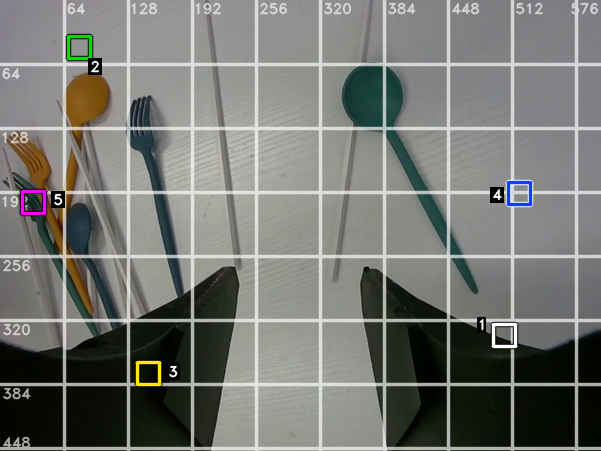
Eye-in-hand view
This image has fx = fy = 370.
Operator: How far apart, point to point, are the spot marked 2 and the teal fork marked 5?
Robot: approx 14.9 cm
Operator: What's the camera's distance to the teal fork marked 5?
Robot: 34.6 cm, roughly.
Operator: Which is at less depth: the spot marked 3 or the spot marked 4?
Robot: That's the spot marked 3.
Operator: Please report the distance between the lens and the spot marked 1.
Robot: It's roughly 25.7 cm from the lens.
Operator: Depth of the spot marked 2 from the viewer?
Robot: 32.3 cm.
